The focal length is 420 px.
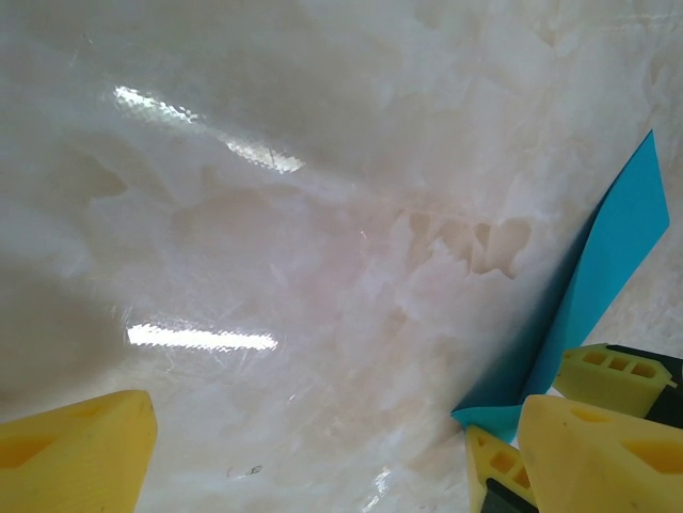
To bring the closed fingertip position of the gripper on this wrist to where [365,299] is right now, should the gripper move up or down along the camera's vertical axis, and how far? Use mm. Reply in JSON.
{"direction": "up", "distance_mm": 21}

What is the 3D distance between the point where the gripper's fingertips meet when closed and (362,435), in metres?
0.089

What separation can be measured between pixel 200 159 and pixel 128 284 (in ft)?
0.110

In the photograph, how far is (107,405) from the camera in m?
0.082

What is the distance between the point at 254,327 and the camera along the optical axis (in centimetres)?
12.3

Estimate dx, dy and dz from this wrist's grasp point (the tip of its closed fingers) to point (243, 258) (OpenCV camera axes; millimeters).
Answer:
(-25, -35, 18)

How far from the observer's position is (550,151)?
0.167 meters

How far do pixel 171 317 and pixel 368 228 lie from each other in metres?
0.063

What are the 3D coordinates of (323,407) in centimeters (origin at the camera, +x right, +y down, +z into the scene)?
(-0.4, 5.4, 15.3)

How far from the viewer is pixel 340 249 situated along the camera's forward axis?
128mm

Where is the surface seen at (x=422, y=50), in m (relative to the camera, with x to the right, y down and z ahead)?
(0.024, -0.058, 0.115)

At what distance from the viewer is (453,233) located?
0.155 meters

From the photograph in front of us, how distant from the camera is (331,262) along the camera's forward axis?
129 millimetres

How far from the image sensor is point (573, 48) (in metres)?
0.150

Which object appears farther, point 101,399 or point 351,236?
point 351,236

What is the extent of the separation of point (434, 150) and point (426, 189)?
0.042 ft

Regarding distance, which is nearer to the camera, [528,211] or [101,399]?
[101,399]

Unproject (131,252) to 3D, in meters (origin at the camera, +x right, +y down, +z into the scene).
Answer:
(-0.046, -0.002, 0.095)

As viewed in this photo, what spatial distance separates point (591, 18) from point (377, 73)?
3.81 inches

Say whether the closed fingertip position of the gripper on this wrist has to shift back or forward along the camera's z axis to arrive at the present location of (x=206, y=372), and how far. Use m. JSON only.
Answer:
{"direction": "forward", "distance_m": 0.026}

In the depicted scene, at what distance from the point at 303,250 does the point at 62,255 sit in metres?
0.059

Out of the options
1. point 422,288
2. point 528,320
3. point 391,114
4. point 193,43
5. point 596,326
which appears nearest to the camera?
point 193,43

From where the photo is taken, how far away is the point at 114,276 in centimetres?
9.5

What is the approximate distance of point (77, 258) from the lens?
90 mm

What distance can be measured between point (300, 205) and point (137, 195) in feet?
0.135

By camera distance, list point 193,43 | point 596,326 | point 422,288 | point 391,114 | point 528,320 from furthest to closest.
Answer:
point 596,326 > point 528,320 > point 422,288 > point 391,114 > point 193,43

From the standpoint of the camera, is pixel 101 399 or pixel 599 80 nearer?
pixel 101 399
